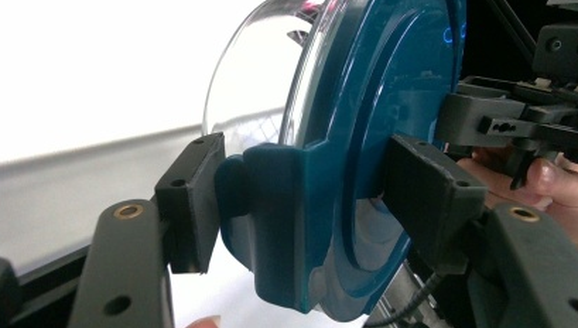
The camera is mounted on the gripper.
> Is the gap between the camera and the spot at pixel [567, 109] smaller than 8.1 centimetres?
no
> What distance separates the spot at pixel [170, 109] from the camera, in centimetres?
43.2 centimetres
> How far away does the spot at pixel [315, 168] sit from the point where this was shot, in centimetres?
8.0 centimetres
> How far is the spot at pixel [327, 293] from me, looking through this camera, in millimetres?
101 millimetres
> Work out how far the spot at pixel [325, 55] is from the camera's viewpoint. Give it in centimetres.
8.5 centimetres
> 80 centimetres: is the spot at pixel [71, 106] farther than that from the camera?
no
